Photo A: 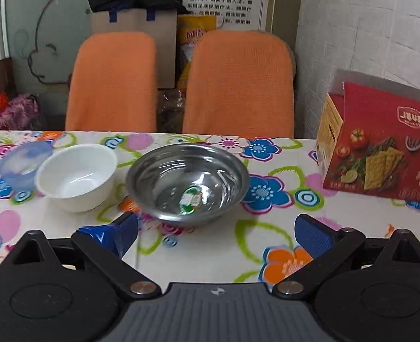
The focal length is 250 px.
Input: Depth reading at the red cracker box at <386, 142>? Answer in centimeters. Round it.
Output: 28
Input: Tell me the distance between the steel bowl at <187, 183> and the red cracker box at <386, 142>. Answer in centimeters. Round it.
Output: 28
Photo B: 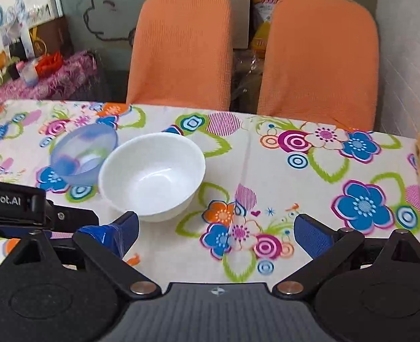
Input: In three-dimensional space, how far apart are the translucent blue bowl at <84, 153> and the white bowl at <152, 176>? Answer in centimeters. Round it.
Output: 13
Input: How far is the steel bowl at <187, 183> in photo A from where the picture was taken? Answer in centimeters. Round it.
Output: 33
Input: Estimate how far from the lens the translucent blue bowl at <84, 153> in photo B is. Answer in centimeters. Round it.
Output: 35
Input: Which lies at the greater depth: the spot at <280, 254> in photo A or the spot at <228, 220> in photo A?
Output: spot at <228, 220> in photo A
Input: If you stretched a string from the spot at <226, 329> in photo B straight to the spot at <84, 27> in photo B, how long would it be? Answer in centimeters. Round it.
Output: 179
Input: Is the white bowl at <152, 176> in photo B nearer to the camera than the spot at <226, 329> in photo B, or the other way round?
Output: spot at <226, 329> in photo B
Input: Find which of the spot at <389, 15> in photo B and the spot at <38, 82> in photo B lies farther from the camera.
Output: spot at <38, 82> in photo B
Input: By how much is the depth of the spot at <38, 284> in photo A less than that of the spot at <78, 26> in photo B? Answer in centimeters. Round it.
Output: 126
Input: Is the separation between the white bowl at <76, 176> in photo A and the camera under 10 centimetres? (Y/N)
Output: N.
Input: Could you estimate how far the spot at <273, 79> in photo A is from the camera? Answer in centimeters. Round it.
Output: 80
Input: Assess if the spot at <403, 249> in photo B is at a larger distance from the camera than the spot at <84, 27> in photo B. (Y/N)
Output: N.
